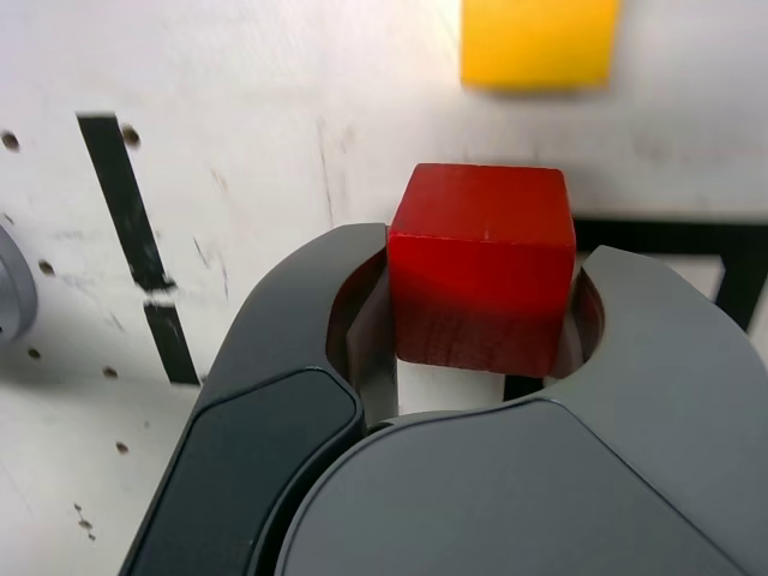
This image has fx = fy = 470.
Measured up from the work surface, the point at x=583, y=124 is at 0 mm.
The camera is 185 mm above the work surface.
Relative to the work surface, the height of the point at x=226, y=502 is 150 mm.
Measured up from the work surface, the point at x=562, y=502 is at 146 mm.
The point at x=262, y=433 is 140 mm above the work surface.
